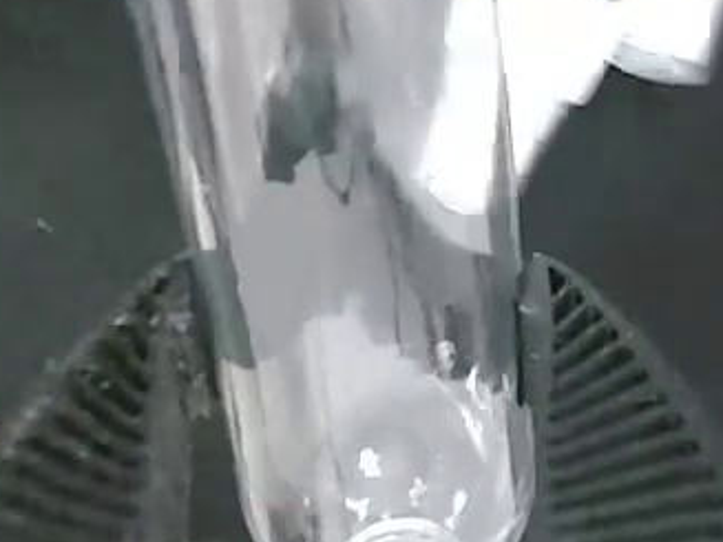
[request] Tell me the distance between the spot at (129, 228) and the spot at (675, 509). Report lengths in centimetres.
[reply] Straight line: 12.2 centimeters.
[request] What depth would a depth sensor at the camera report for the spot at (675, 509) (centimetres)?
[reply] Roughly 9.2 centimeters from the viewpoint.
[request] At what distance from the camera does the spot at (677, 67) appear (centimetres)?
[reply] Close to 18.0 centimeters.
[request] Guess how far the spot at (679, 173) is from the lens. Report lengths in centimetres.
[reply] Estimated at 20.2 centimeters.
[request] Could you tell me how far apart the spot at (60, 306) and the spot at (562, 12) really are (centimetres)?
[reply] Close to 10.7 centimeters.
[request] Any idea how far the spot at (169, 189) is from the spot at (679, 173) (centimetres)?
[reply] It comes to 10.2 centimeters.
